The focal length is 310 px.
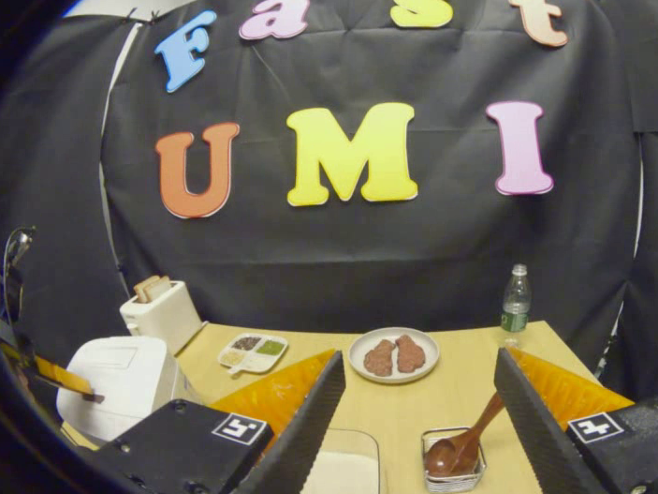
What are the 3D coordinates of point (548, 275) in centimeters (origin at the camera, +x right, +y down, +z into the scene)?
(60.9, 9.8, 68.2)

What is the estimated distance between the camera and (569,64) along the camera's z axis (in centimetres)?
54.1

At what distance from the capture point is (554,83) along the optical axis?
576 millimetres

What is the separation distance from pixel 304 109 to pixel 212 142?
0.29 meters

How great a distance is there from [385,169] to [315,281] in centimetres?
38.7

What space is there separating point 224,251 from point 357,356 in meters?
0.50

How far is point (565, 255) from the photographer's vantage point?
2.166 feet

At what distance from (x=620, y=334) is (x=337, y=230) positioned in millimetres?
1025

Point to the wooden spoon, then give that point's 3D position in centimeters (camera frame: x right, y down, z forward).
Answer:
(462, 446), at (13.0, 26.7, 25.2)

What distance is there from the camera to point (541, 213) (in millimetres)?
661

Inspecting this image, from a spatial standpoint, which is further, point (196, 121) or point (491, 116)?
point (196, 121)

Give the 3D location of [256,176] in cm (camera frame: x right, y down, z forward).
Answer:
(-21.0, -21.5, 81.0)

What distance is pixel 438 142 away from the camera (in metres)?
0.71

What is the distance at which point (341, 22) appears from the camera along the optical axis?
0.69m

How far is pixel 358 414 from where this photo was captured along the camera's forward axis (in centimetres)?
44.6

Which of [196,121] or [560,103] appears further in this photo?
[196,121]

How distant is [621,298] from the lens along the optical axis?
625 mm

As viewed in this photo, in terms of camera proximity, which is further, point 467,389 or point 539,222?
point 539,222
